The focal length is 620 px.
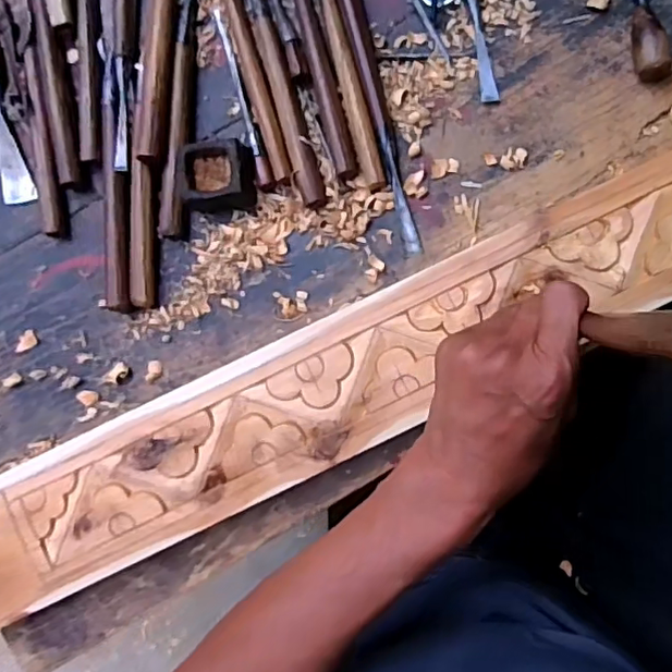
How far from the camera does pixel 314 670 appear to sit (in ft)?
1.21

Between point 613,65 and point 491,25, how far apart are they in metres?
0.10

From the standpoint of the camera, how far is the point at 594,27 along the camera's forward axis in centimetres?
44.6

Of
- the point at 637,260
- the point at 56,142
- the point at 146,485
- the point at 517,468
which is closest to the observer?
the point at 517,468

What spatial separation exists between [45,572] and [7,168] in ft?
1.01

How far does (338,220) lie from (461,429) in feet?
0.70

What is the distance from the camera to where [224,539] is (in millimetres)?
499

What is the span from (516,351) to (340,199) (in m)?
0.22

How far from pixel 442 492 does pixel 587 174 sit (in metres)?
0.27

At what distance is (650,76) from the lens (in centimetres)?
42.1

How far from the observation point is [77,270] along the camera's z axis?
540 millimetres

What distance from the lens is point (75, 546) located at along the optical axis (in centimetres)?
49.3

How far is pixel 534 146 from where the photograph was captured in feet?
1.48

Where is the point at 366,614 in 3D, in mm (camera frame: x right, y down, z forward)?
(23, 161, 365)

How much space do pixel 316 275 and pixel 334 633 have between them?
25.0 centimetres

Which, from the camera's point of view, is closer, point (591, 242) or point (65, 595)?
point (591, 242)

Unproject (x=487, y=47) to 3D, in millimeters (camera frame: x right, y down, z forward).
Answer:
(122, -224, 461)

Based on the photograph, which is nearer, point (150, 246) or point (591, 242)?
point (591, 242)

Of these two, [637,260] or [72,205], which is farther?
[72,205]

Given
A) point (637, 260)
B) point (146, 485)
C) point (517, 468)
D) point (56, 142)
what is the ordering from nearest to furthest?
point (517, 468) → point (637, 260) → point (146, 485) → point (56, 142)

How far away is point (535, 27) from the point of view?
45.6 cm

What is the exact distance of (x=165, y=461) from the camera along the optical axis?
1.574 ft

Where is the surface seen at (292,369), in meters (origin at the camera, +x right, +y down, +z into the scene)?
(-0.024, 0.024, 0.460)
